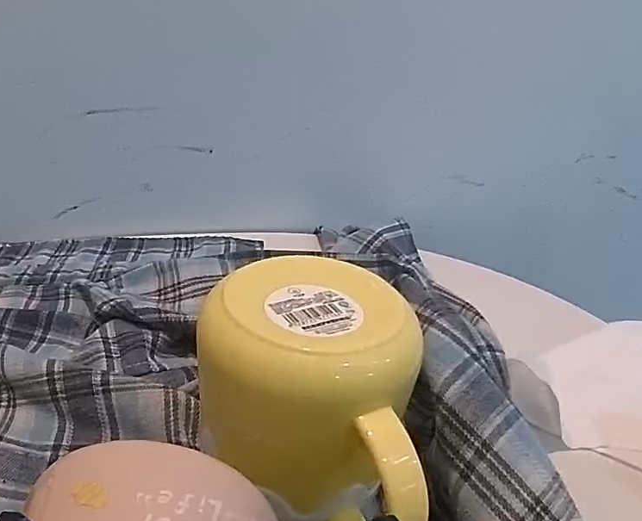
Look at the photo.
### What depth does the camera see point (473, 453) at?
around 0.190 meters

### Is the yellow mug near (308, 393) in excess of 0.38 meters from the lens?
nope

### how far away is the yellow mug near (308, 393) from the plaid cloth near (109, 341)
around 0.158 meters

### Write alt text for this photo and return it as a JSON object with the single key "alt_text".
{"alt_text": "An upside-down yellow mug and a rounded pink object with white lettering by a blue plaid cloth on a white table, against a scuffed blue wall."}

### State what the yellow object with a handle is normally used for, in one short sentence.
It is normally used for drinking beverages such as coffee or tea.

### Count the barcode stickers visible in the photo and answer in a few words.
One barcode sticker

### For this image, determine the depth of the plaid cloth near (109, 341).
around 0.271 meters

